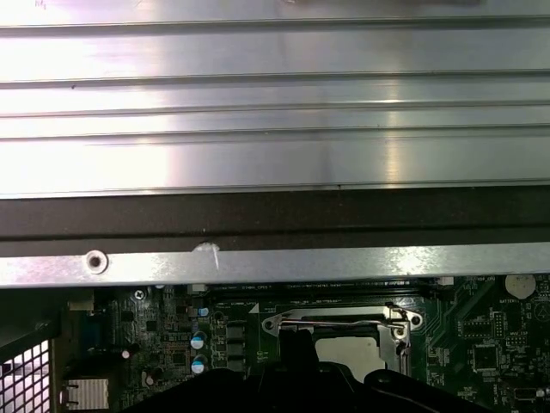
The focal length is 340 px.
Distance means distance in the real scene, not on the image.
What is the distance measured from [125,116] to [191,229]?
0.678 feet

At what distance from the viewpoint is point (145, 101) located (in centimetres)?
24.1

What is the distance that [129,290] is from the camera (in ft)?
0.707

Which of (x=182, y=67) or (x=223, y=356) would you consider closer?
(x=223, y=356)

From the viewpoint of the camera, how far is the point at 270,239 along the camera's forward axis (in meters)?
0.070

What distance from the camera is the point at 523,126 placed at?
24.3 cm

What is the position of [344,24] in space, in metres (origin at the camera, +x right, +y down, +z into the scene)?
(0.050, -0.134, 0.243)

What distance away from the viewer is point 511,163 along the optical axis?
0.795 ft

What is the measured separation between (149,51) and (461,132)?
0.232m

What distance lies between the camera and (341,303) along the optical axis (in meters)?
0.216

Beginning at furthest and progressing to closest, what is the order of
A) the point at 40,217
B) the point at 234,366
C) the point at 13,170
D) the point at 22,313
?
the point at 13,170 → the point at 234,366 → the point at 22,313 → the point at 40,217

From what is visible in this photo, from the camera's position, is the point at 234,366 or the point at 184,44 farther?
the point at 184,44

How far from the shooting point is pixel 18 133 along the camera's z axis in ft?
0.782

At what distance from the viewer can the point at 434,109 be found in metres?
0.243

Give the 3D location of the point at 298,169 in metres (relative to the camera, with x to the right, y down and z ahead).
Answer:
(0.016, -0.029, 0.242)

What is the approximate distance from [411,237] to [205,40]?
22.7cm

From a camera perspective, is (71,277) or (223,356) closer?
(71,277)

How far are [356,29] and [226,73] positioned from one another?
0.324 ft

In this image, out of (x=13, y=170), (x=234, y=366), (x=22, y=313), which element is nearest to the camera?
(x=22, y=313)

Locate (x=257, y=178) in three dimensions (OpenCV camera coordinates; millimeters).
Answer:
(-13, -23, 242)

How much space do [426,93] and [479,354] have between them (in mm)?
181

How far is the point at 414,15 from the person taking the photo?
0.243 metres

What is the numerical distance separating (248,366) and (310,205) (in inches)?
6.99
